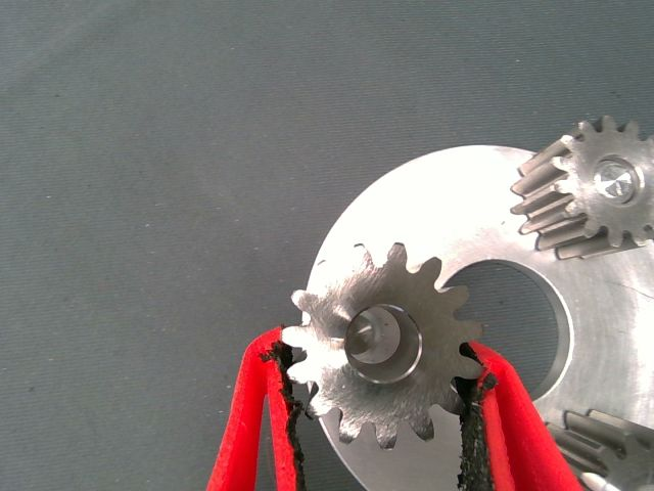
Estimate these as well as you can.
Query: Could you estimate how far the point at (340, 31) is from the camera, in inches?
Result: 6.2 inches.
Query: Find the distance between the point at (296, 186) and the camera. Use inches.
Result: 5.8 inches.
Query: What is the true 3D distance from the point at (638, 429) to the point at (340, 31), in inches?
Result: 6.6 inches.
